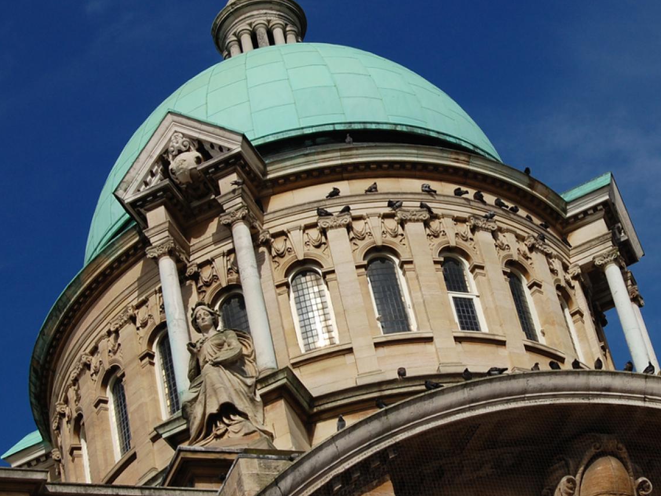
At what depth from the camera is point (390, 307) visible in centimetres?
3946

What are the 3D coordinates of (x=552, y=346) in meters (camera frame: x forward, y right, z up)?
(40.30, 5.33, -2.38)

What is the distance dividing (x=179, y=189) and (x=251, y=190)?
1752mm

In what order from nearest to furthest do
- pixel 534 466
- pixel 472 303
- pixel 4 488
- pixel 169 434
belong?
pixel 4 488
pixel 534 466
pixel 169 434
pixel 472 303

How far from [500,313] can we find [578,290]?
4.11m

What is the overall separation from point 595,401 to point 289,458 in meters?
5.27

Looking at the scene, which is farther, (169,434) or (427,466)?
(169,434)

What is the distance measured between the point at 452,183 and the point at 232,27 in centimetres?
1223

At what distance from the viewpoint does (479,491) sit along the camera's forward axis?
1038 inches

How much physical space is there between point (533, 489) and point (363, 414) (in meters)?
9.64

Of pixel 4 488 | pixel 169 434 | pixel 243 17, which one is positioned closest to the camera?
pixel 4 488

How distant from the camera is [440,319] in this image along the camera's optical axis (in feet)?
128

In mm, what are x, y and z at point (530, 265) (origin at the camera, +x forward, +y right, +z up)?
(41772, 4993, -427)

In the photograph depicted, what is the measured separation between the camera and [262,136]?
42.9 metres

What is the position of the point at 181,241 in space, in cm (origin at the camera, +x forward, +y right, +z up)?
(3996, -352, 14)

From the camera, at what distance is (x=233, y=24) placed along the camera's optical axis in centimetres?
5139

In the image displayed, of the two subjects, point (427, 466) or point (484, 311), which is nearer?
point (427, 466)

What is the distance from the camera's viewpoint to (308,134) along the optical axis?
42912mm

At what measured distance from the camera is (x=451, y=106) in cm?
4681

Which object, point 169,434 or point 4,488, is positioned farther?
point 169,434

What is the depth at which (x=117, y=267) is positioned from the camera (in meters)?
41.9

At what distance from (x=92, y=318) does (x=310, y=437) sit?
9344mm

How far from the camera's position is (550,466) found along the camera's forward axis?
87.7ft
